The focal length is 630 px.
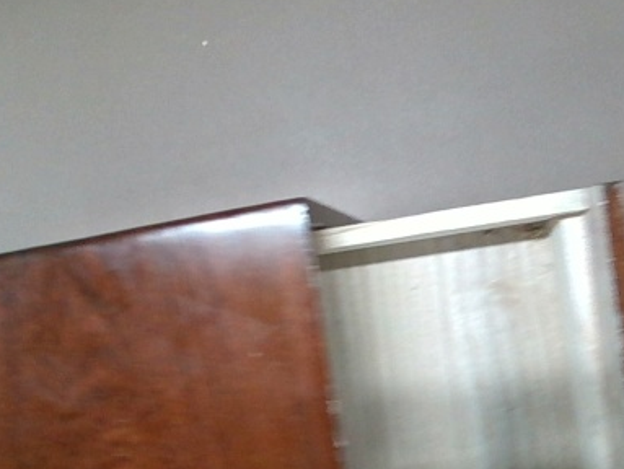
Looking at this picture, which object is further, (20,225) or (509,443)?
(20,225)

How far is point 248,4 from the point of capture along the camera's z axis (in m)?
0.500

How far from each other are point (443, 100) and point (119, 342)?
0.296 meters

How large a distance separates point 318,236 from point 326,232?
0.013 metres

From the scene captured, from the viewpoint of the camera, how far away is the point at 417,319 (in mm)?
322

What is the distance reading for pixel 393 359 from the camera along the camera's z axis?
1.058 ft

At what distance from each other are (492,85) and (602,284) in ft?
0.754

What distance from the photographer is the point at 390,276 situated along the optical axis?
0.327 meters

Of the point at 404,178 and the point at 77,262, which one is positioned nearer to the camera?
the point at 77,262

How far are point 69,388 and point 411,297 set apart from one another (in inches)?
6.77

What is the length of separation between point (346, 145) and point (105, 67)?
207 millimetres

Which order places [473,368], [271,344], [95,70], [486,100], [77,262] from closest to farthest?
1. [271,344]
2. [77,262]
3. [473,368]
4. [486,100]
5. [95,70]

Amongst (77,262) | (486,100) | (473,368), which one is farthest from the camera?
(486,100)

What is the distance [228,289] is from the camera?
0.901 ft

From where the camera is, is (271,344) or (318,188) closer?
(271,344)

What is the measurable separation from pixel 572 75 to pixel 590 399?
0.257 metres

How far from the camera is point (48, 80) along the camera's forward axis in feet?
1.748

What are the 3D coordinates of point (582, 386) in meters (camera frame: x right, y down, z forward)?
(0.127, 0.072, 0.288)

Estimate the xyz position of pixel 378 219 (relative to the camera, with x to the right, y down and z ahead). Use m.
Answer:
(0.050, -0.011, 0.472)

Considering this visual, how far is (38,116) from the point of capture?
534 mm

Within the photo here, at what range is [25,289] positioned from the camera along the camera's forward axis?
295 mm

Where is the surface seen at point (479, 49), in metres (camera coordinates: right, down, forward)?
(0.120, -0.131, 0.462)

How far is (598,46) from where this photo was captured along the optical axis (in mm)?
446
